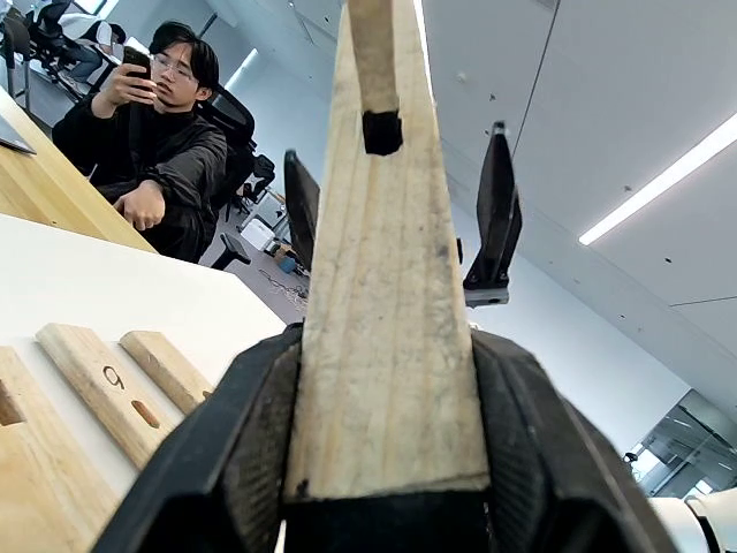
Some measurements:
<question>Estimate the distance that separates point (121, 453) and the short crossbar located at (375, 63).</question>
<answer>31.0 centimeters</answer>
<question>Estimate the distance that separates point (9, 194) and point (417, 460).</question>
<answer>63.7 centimeters</answer>
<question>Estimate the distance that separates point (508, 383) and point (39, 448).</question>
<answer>26.9 centimeters</answer>
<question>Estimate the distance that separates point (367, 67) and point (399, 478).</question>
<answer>10.0 centimeters</answer>
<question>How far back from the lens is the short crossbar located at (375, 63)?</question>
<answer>9.1 centimeters</answer>
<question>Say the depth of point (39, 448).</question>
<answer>20.0 centimeters</answer>
